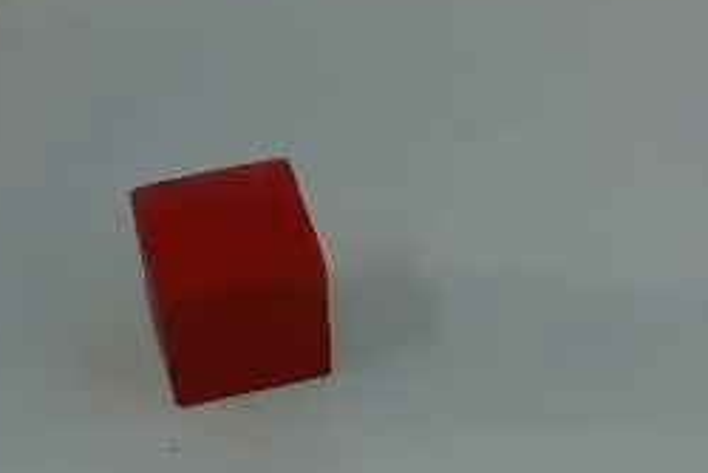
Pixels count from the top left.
The red cube is roughly 5.0 cm across.
The red cube has a depth from the camera of 49.3 cm.
